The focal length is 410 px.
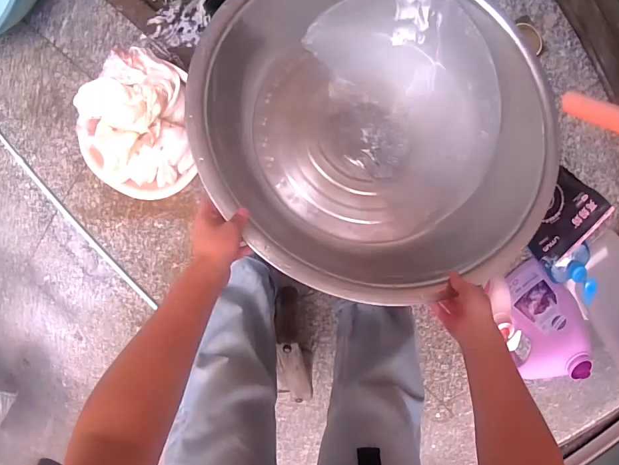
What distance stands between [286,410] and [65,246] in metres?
0.79

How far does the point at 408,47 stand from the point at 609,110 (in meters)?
0.37

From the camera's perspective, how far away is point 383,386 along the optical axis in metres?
0.57

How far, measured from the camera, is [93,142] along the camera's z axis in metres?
0.66

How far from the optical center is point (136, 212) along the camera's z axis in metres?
0.89

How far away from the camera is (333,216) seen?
0.71 meters

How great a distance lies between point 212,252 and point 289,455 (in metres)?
1.07

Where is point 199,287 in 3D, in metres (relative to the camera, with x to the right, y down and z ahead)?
(-0.111, 0.054, 0.402)

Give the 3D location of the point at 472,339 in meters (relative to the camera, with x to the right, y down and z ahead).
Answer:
(0.191, 0.119, 0.440)

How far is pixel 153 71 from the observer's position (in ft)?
2.06

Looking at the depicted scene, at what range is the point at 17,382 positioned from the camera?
114.9 centimetres

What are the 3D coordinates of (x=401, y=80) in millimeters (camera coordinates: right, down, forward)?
(157, -267, 665)

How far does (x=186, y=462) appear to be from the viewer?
17.31 inches

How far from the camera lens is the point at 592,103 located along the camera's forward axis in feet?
1.18

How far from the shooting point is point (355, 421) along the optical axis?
52.4 cm
